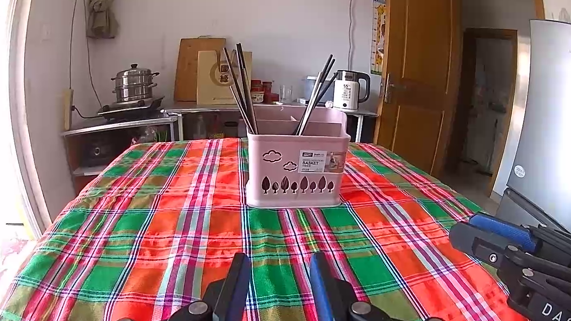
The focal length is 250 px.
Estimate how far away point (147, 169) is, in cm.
48.8
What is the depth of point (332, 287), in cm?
8.9
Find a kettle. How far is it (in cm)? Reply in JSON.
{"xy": [347, 99], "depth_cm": 131.4}
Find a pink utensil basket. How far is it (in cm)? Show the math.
Location: (292, 171)
Opposite edges: (248, 155), (345, 158)
Span in pixels = sqrt((345 - 248)^2 + (158 - 155)^2) = 97 px
True span ≈ 14.0 cm
Distance from the camera = focal length * true span / span in pixels = 250 * 14.0 / 97 = 36.1 cm
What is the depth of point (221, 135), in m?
1.587
